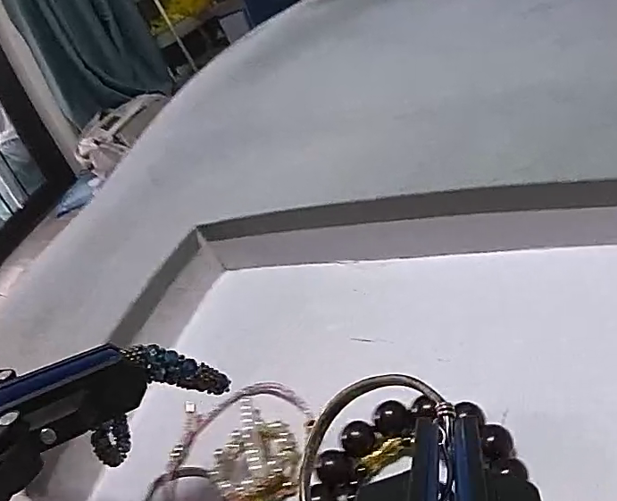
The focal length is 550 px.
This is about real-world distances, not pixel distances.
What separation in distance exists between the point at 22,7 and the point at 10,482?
6.581 ft

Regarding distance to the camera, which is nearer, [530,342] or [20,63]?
[530,342]

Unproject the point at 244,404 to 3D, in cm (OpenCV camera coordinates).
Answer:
(-3.2, 7.1, 25.1)

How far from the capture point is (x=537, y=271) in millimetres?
233

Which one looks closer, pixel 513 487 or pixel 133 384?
pixel 513 487

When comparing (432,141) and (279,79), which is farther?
(279,79)

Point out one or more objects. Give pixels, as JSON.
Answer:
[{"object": "thin silver hoop", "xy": [359, 406]}]

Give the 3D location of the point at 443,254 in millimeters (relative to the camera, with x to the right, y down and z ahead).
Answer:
(67, 2, 269)

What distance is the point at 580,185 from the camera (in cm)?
21.5

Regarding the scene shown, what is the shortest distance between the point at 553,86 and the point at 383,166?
0.499 ft

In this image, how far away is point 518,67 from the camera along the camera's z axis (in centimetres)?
43.6

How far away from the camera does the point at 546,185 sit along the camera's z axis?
8.80 inches

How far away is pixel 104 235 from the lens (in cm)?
49.6

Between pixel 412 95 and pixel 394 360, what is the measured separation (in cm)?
30.3

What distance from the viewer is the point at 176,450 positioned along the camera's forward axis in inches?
9.70

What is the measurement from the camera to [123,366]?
0.174 metres

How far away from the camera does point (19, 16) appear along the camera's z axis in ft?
5.393

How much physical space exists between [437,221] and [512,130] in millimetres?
138
